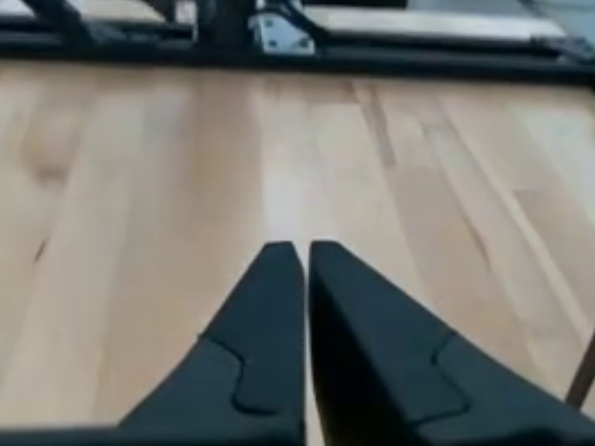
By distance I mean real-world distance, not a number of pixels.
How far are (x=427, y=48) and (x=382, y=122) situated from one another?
150mm

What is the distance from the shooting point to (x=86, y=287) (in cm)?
42.6

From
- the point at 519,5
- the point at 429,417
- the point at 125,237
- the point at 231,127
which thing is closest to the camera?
the point at 429,417

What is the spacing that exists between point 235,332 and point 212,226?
41.6cm

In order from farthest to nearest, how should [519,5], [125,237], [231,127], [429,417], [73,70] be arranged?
[519,5] > [73,70] > [231,127] > [125,237] > [429,417]

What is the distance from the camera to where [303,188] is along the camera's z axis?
0.538 meters

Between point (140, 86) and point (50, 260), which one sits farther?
point (140, 86)

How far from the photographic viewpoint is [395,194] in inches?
21.47

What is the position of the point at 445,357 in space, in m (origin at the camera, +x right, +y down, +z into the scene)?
(0.014, 0.013, 0.074)

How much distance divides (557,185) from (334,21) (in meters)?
0.352

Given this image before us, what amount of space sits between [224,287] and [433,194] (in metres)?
0.190

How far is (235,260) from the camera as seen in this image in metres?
0.463

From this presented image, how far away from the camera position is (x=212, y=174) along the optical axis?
0.540 m

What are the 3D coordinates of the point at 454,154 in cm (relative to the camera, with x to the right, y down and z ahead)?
(12.4, -5.6, 60.2)

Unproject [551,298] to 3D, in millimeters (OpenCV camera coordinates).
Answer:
(152, 45, 468)

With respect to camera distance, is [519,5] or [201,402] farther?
[519,5]

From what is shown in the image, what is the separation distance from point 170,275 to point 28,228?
10.4cm

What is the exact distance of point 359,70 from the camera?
0.711m

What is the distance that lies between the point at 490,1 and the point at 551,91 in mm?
2972

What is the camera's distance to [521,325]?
443 millimetres

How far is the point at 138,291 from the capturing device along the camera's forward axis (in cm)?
43.0

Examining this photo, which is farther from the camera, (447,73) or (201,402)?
(447,73)

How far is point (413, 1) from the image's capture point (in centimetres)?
338.6
